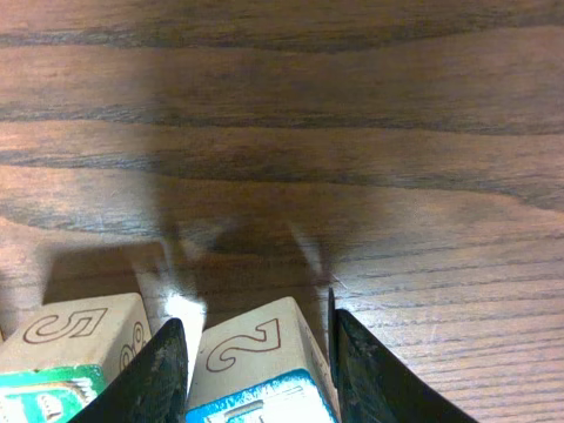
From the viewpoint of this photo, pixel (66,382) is 7.7 cm away.
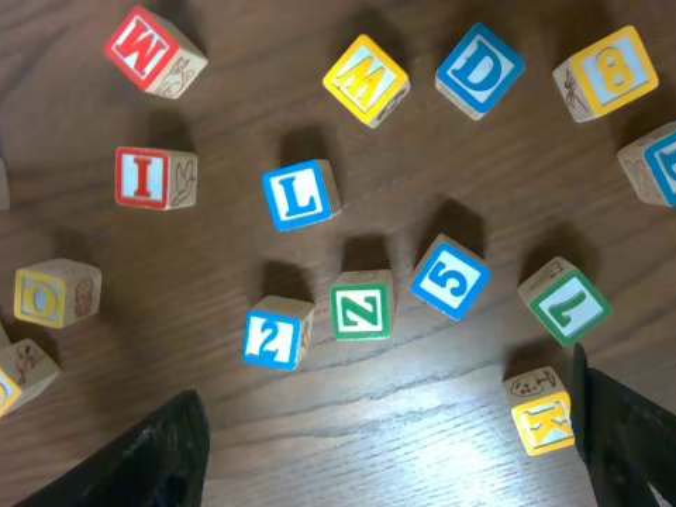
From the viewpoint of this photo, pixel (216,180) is 26.8 cm away.
